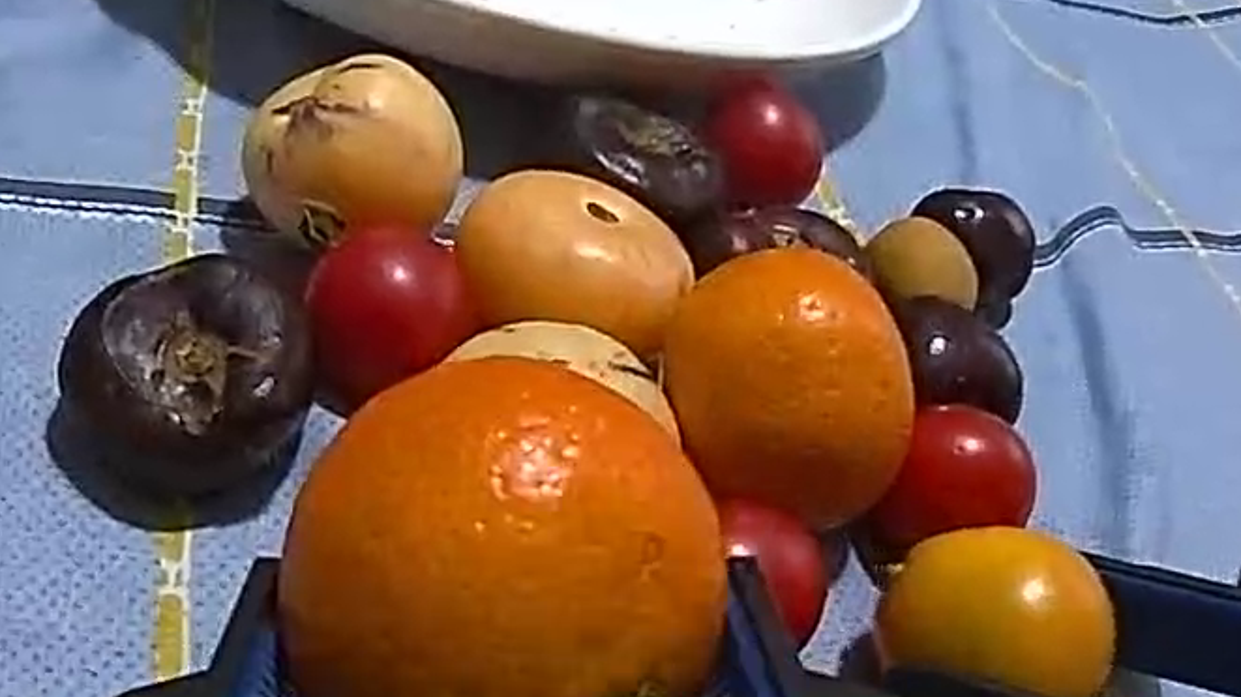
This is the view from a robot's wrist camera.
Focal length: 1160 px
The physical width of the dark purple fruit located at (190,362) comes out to 4.0 centimetres.
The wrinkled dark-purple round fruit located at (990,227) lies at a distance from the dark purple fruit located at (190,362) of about 18.3 centimetres.
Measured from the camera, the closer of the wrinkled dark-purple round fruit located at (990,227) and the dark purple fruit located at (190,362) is the dark purple fruit.
